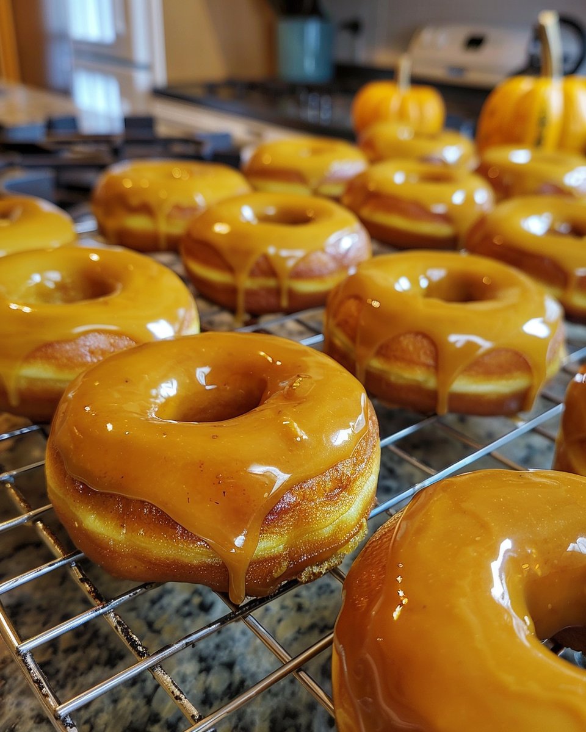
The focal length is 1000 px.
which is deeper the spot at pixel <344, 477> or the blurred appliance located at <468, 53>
blurred appliance located at <468, 53>

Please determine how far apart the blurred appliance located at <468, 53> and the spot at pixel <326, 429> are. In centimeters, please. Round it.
140

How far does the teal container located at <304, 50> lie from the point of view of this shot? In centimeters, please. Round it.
246

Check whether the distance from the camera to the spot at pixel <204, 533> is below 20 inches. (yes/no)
no

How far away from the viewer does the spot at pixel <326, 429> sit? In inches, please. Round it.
42

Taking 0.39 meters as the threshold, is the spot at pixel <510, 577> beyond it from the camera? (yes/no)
yes

